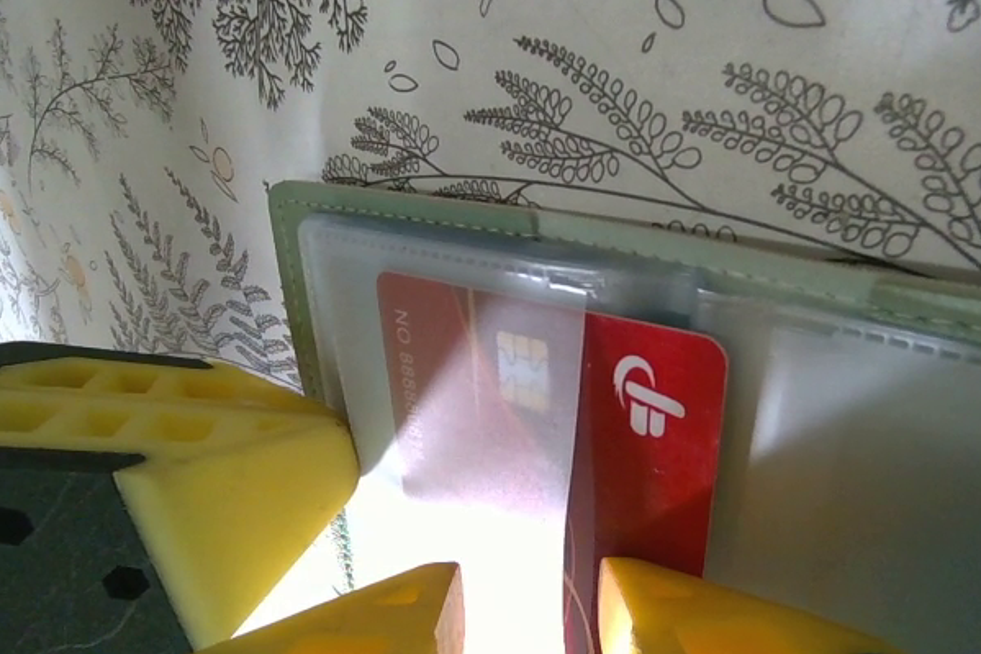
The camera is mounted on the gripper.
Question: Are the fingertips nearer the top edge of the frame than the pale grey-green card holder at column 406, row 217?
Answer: No.

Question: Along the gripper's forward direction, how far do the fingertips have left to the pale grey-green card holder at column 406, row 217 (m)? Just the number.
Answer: 0.035

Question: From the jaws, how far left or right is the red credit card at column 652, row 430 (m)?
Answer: 0.015 to the right

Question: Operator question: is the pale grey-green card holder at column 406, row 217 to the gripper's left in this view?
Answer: Yes.

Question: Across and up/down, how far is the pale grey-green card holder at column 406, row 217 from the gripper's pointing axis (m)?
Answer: 0.020 to the left, 0.046 up

